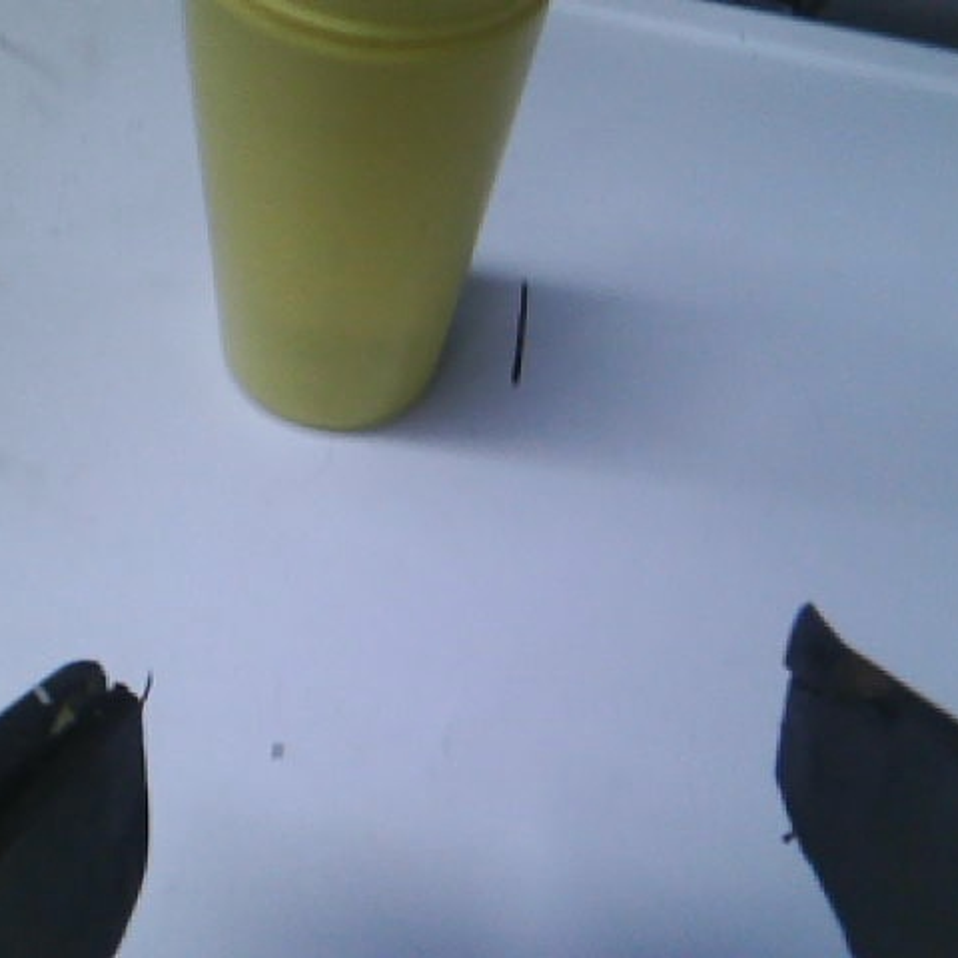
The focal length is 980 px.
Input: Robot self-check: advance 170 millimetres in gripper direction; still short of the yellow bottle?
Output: no
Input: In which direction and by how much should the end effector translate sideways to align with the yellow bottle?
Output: left 16 millimetres
